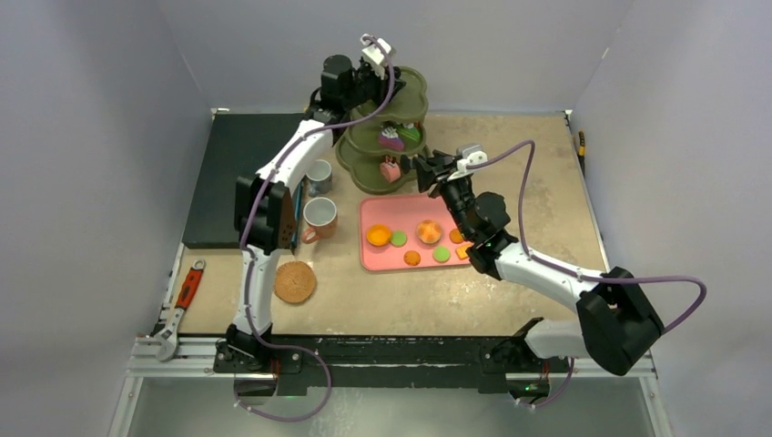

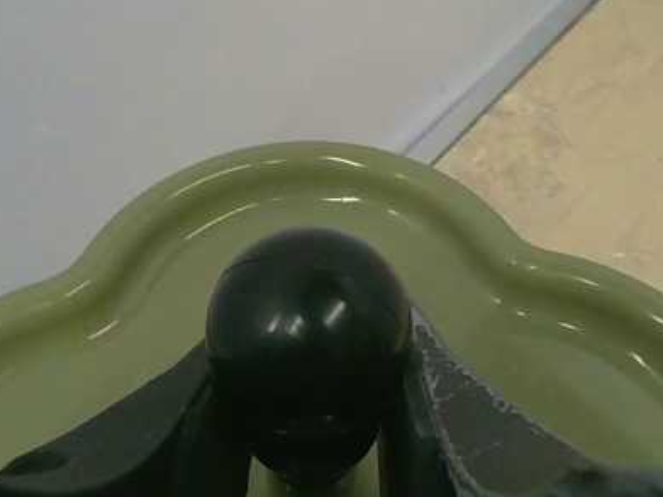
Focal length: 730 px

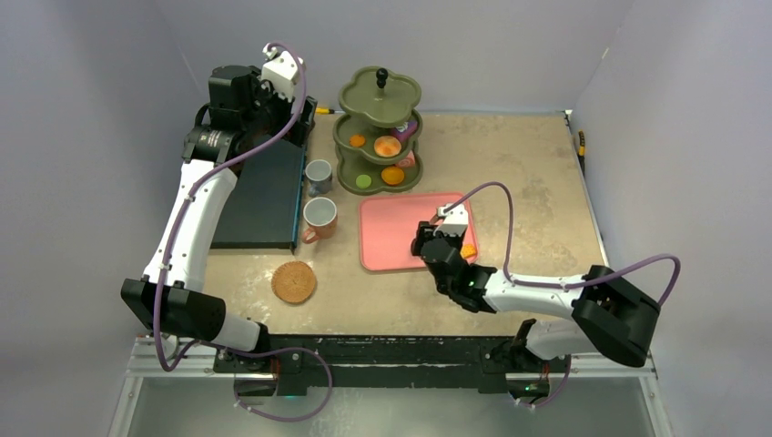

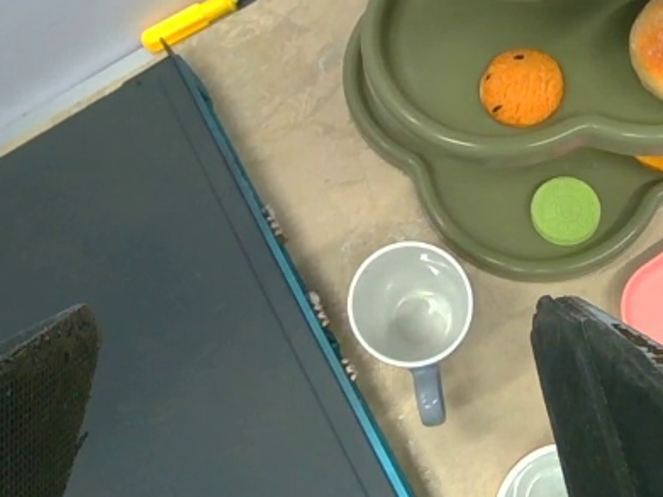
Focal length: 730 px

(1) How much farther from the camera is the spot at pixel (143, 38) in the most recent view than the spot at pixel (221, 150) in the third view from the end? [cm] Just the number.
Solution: 18.4
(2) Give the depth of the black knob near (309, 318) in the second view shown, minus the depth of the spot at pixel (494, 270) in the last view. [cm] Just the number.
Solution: -37.3
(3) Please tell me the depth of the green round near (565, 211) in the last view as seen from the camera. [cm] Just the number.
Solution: 46.7
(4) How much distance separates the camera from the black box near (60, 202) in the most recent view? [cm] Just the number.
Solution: 51.3
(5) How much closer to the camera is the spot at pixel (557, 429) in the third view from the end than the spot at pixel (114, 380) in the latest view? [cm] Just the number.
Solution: 31.3
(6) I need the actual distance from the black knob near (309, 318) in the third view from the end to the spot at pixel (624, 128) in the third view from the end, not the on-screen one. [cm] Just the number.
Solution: 49.1
